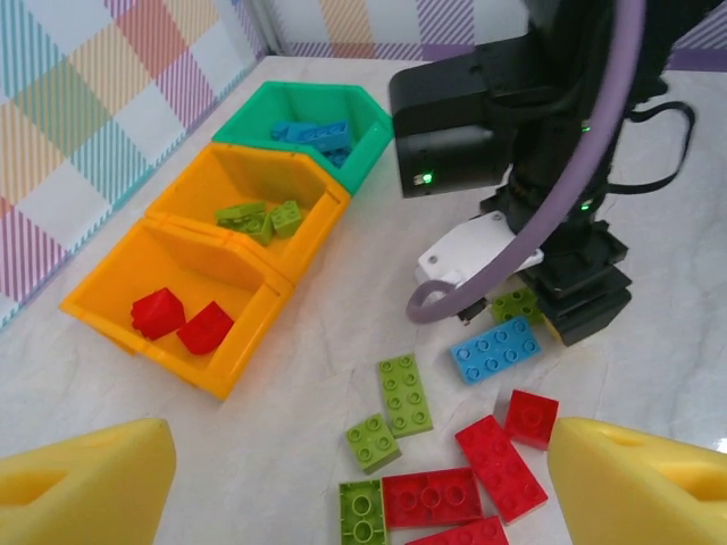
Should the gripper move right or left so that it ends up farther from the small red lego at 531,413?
left
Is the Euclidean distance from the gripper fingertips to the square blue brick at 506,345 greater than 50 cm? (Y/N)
N
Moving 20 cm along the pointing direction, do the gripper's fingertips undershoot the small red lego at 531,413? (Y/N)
N
